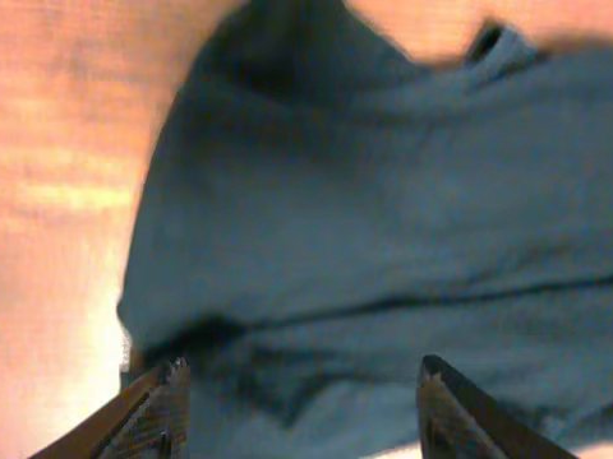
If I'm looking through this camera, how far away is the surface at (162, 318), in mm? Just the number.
194
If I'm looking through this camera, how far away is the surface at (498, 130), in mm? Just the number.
221
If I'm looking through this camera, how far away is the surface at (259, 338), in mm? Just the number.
201
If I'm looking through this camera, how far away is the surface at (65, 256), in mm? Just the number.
187
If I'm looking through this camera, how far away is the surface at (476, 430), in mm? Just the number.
65
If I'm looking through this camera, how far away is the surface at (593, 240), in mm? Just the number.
234
